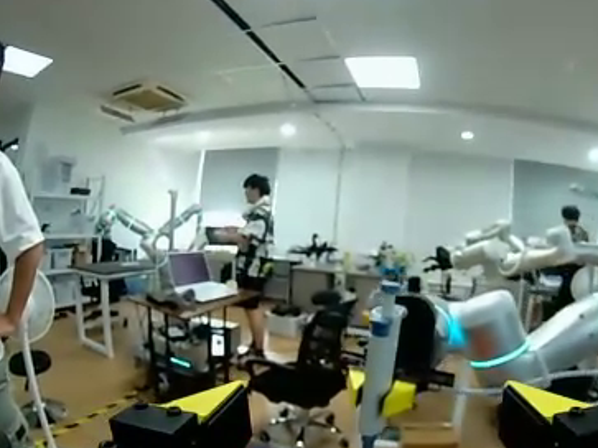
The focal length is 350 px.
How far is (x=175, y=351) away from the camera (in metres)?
2.405

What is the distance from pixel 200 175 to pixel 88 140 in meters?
2.430

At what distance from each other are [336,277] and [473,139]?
8.161ft

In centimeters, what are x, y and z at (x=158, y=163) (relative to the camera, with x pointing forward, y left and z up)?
(567.0, 245.0, 105.9)

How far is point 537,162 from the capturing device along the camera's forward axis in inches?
169.13

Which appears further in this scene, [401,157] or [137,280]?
[401,157]

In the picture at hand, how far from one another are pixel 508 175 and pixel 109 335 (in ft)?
17.320

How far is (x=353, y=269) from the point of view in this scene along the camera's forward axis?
13.479 feet

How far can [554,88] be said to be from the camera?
91.86 inches

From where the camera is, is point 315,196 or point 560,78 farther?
point 315,196

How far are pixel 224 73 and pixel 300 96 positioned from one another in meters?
0.929

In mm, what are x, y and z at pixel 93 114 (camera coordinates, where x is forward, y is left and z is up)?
(4161, 2976, 1574)

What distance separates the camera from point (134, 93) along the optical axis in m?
3.465

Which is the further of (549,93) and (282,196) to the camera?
(282,196)

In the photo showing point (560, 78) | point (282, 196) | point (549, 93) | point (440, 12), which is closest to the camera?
point (440, 12)

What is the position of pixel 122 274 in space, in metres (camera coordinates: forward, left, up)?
(2.772, 1.565, -0.389)

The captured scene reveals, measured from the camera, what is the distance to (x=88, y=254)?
4283 mm

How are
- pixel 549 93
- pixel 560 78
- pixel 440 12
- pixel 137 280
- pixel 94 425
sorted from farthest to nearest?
pixel 137 280 → pixel 549 93 → pixel 560 78 → pixel 440 12 → pixel 94 425

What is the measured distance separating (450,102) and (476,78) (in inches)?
26.80

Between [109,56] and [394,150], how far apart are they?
3994 mm

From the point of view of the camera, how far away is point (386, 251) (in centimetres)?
393.5

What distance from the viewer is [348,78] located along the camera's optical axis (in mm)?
3115

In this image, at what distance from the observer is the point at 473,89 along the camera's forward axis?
9.370ft
